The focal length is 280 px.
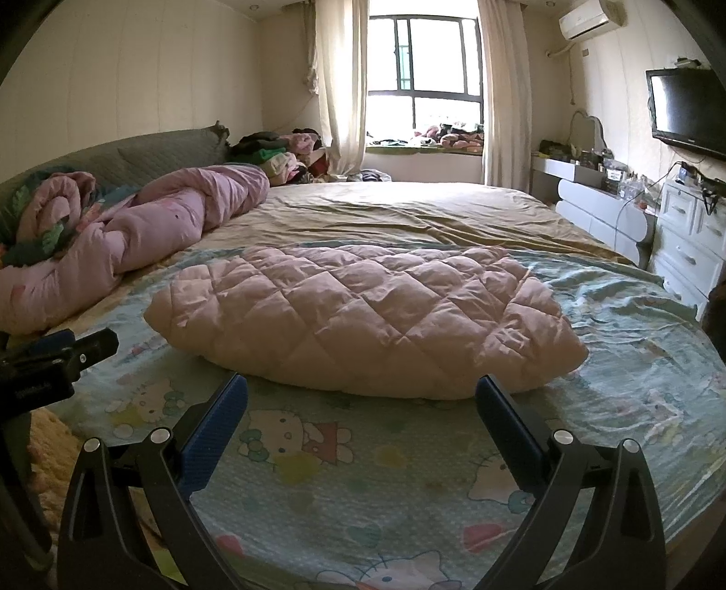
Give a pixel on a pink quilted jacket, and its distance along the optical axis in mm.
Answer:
(364, 318), 290 mm

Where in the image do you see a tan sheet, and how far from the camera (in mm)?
(400, 212), 984 mm

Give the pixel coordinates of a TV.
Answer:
(690, 111)

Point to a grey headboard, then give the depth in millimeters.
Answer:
[156,153], 1241 millimeters

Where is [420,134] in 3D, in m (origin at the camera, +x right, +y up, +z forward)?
(0.636, 1.787, 2.731)

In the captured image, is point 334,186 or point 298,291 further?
point 334,186

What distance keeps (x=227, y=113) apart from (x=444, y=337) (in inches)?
111.80

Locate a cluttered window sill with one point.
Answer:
(428, 135)

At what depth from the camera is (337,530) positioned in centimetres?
16.7

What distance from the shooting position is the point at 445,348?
261 millimetres

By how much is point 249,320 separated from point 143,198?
3.409 feet

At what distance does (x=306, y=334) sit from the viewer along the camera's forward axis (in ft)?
0.946

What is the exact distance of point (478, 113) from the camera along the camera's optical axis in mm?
2762

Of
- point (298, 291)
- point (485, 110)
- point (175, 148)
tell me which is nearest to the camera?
point (298, 291)

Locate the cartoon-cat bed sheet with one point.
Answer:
[372,466]

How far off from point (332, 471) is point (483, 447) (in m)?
0.145

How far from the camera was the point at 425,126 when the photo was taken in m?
2.775

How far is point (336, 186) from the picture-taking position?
66.20 inches

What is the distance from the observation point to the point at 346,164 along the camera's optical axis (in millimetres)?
2542

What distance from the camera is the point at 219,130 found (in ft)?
5.898

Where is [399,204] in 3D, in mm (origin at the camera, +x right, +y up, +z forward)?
(147, 370, 1109)

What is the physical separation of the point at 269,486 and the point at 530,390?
29.7cm

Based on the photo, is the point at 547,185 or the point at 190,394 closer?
the point at 190,394
